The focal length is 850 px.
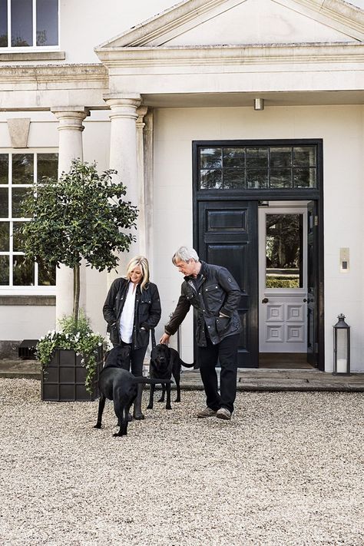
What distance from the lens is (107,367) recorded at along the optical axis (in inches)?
309

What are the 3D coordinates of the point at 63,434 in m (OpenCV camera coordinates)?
(-1.06, 1.45, 7.67)

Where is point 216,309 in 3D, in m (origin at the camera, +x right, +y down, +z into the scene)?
(0.33, 0.35, 8.02)

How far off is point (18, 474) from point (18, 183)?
680 cm

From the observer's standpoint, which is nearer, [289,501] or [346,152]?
[289,501]

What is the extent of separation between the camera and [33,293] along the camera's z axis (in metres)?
12.4

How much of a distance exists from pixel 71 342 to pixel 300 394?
2659 mm

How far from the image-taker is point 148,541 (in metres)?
4.78

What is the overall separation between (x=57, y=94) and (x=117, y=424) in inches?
173

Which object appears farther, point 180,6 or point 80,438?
point 180,6

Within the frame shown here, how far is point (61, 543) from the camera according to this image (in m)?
4.76

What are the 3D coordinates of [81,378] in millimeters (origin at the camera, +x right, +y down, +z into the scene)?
(-1088, 1150, 9281)

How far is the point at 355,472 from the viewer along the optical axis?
249 inches

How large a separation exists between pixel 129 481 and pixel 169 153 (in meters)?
6.03

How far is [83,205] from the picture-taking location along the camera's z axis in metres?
9.01

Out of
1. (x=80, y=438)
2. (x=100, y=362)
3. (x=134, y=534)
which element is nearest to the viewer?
(x=134, y=534)

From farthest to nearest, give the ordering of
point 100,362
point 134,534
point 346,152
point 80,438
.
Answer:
point 346,152
point 100,362
point 80,438
point 134,534

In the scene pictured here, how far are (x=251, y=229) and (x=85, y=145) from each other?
263 centimetres

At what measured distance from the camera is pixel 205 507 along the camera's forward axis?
5402 millimetres

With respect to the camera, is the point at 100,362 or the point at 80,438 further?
the point at 100,362

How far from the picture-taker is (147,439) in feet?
24.4

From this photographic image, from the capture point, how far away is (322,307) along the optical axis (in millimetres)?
11188

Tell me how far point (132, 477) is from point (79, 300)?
4812 mm
